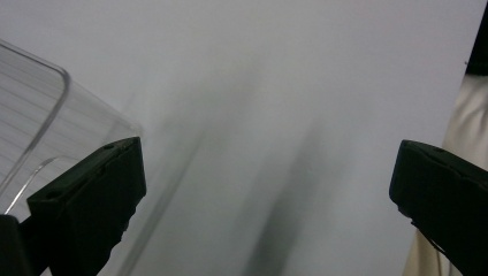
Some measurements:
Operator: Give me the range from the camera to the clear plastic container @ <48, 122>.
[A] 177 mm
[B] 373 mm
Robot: [A]
